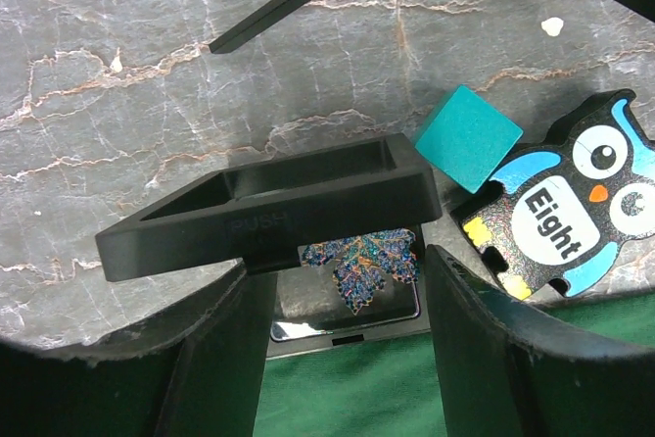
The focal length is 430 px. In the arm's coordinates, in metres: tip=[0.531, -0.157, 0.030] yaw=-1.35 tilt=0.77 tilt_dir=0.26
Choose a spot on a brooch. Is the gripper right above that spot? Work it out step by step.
Brooch: at (365, 266)
Spot straight below the gripper: (351, 253)
Offset right in the image ~ 0.005 m
Offset up in the image ~ -0.004 m
Image right, in the arm's axes = (cos(yaw), sin(yaw)) = (cos(-1.35), sin(-1.35)) = (0.219, -0.976)
Image up, in the arm's axes = (-sin(yaw), cos(yaw)) = (0.976, 0.219)
Move = offset right * image right + offset up * image up = 0.005 * (0.219, -0.976) + (-0.004) * (0.976, 0.219) = (-0.003, -0.006) m
Target = tip + move = (0.531, -0.157) + (-0.003, -0.006) = (0.528, -0.163) m
Distance to move = sqrt((-0.003)**2 + (-0.006)**2) = 0.007 m
Lined up (within 0.02 m)? 0.007 < 0.02, so yes
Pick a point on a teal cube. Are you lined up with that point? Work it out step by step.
Teal cube: at (468, 138)
Spot straight below the gripper: (351, 253)
Offset right in the image ~ 0.037 m
Offset up in the image ~ 0.041 m
Image right, in the arm's axes = (cos(yaw), sin(yaw)) = (cos(-1.35), sin(-1.35)) = (0.219, -0.976)
Image up, in the arm's axes = (-sin(yaw), cos(yaw)) = (0.976, 0.219)
Move = offset right * image right + offset up * image up = 0.037 * (0.219, -0.976) + 0.041 * (0.976, 0.219) = (0.048, -0.027) m
Target = tip + move = (0.531, -0.157) + (0.048, -0.027) = (0.579, -0.184) m
Distance to move = sqrt(0.048**2 + (-0.027)**2) = 0.055 m
Lined up (within 0.02 m)? 0.055 >= 0.02, so no
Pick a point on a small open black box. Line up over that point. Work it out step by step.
Small open black box: at (267, 207)
Spot straight below the gripper: (351, 253)
Offset right in the image ~ -0.013 m
Offset up in the image ~ 0.026 m
Image right, in the arm's axes = (cos(yaw), sin(yaw)) = (cos(-1.35), sin(-1.35)) = (0.219, -0.976)
Image up, in the arm's axes = (-sin(yaw), cos(yaw)) = (0.976, 0.219)
Move = offset right * image right + offset up * image up = -0.013 * (0.219, -0.976) + 0.026 * (0.976, 0.219) = (0.023, 0.018) m
Target = tip + move = (0.531, -0.157) + (0.023, 0.018) = (0.554, -0.139) m
Distance to move = sqrt(0.023**2 + 0.018**2) = 0.029 m
Lined up already (within 0.02 m)? 0.029 >= 0.02, so no
